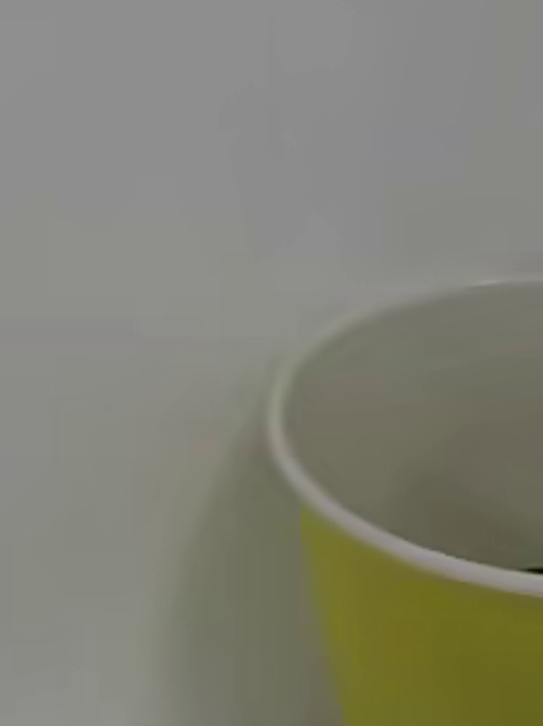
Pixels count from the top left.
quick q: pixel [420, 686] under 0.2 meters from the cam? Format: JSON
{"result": false}
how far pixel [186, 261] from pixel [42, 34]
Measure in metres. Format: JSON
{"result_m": 0.095}
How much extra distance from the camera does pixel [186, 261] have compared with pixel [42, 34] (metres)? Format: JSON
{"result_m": 0.050}
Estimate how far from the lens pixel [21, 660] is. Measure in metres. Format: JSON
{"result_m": 0.433}
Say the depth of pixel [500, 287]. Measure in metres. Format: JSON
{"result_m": 0.419}
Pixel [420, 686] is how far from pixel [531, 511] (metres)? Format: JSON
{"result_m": 0.173}
